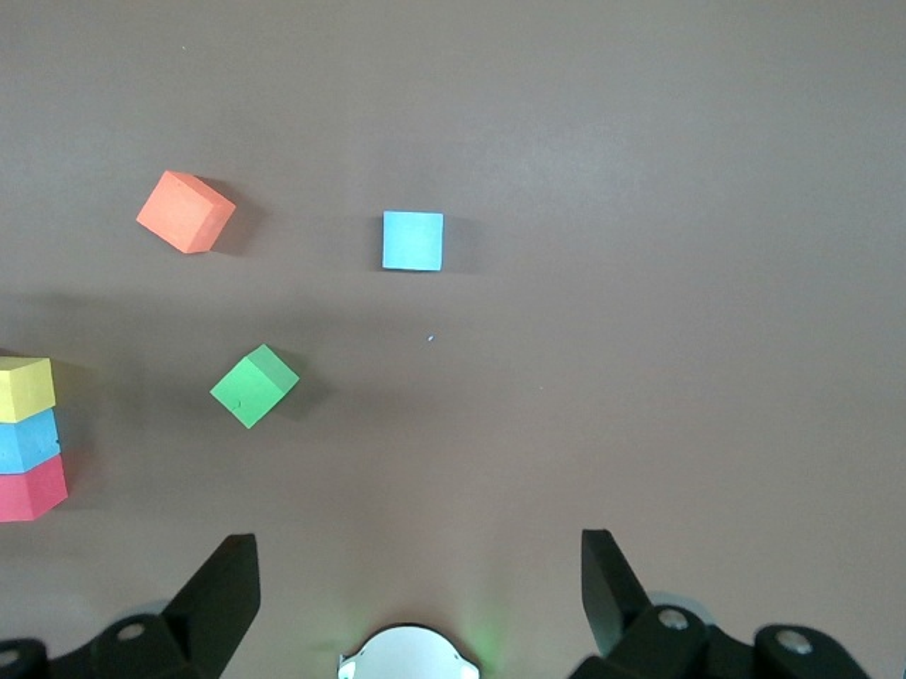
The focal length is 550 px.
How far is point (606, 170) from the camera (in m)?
0.610
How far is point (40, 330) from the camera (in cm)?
64.6
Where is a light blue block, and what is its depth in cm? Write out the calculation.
Position in the image: (414, 234)
Edges: (384, 240), (442, 242)
Size in pixels = √((442 - 384)² + (242 - 240)²) = 58 px
Real size ≈ 6.0 cm
Depth = focal length · real size / size in pixels = 550 · 6.0 / 58 = 56.9 cm
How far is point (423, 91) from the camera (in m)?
0.592
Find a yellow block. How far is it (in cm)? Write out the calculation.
Position in the image: (26, 381)
Edges: (27, 358), (27, 416)
Size in pixels = 416 - 358 = 58 px
Real size ≈ 6.7 cm
Depth = focal length · real size / size in pixels = 550 · 6.7 / 58 = 63.5 cm
